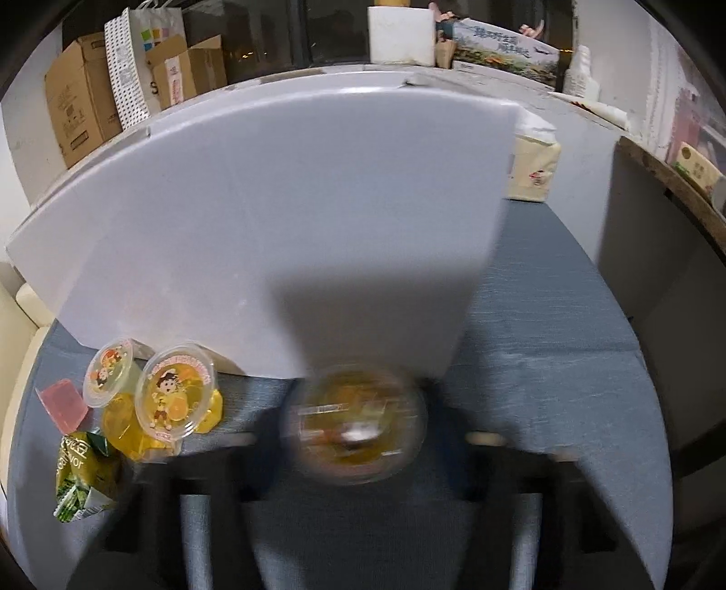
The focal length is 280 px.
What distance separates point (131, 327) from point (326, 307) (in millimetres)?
109

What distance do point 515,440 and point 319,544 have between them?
0.100m

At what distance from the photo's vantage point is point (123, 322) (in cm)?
10.4

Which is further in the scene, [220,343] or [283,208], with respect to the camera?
[220,343]

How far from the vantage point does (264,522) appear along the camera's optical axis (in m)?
0.091

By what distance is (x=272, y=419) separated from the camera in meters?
0.090

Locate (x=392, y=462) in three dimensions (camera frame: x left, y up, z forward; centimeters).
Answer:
(-1.2, -5.1, 8.5)

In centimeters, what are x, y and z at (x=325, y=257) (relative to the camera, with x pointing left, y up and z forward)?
(0.8, 1.4, 6.7)

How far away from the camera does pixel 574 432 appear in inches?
4.08

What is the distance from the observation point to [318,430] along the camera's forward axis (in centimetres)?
9.2

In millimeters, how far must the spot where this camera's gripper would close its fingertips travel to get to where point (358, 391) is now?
30

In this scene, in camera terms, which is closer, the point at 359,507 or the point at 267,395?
the point at 359,507

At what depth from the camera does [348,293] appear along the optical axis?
0.253 ft

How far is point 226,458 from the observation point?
0.067m

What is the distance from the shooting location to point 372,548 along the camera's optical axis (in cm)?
8.4

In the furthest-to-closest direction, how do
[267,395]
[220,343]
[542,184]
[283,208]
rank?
[542,184] → [267,395] → [220,343] → [283,208]

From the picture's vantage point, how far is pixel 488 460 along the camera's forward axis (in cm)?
6.5

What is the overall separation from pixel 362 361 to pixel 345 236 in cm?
5.9

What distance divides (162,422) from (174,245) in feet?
0.256

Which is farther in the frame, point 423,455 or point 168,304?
point 423,455

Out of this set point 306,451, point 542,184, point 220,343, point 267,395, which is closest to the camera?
point 306,451

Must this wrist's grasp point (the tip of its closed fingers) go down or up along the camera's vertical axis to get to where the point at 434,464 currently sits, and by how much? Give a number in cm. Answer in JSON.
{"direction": "down", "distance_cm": 2.9}

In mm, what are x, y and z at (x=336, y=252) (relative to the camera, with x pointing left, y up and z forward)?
(5, 15, 65)

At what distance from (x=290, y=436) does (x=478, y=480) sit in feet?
0.210

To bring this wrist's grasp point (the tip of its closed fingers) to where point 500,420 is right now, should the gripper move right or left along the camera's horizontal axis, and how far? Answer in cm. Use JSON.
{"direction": "right", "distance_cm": 6.8}

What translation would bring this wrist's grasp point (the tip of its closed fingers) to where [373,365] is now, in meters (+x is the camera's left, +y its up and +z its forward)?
(-0.005, 0.017, -0.021)
